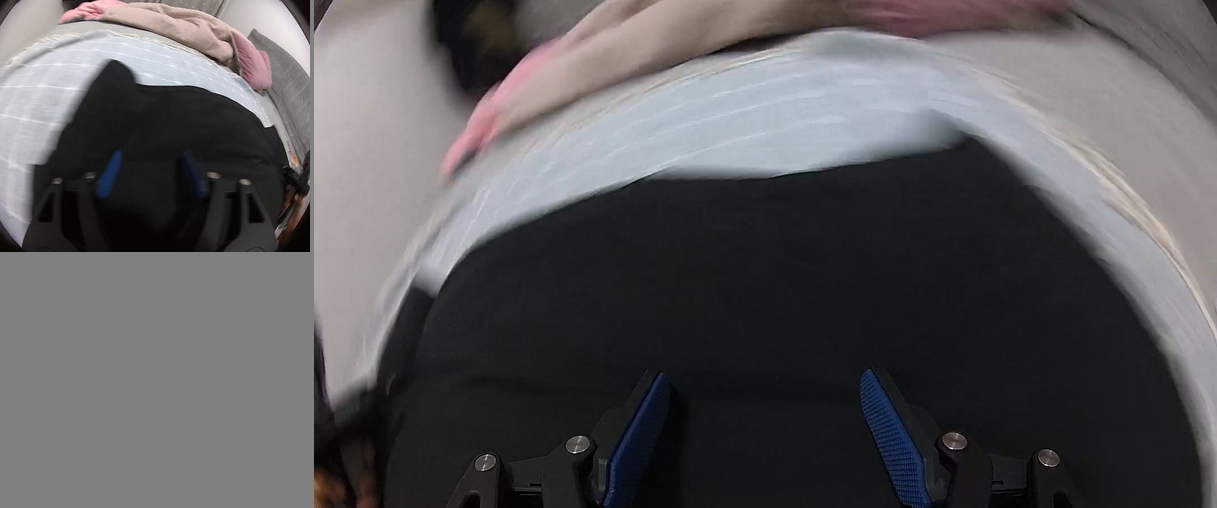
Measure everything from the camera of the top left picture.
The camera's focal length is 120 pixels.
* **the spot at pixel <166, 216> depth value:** 3.1 inches
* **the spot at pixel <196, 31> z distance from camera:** 18.4 inches
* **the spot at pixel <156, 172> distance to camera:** 4.2 inches
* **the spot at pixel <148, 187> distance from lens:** 3.7 inches
